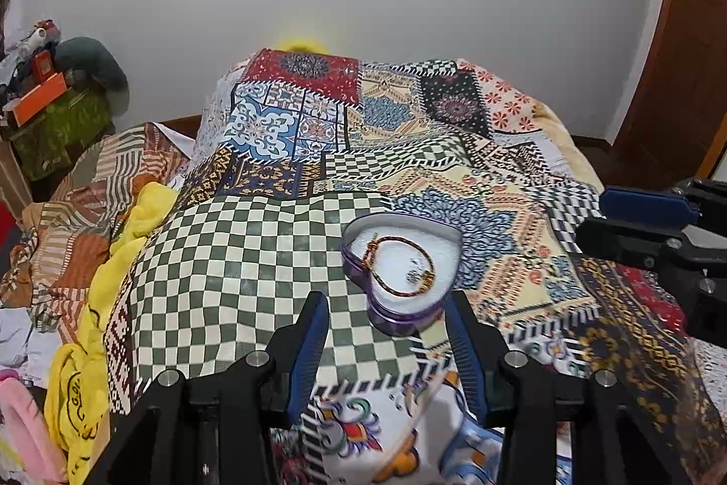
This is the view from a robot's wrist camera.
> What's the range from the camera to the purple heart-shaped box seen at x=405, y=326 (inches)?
About 8.6 inches.
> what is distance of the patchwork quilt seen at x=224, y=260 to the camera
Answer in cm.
Close to 23.4 centimetres.
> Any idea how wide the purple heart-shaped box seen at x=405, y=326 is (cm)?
My estimate is 8.6 centimetres.
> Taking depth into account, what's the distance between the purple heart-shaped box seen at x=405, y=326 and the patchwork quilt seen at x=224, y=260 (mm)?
156 millimetres
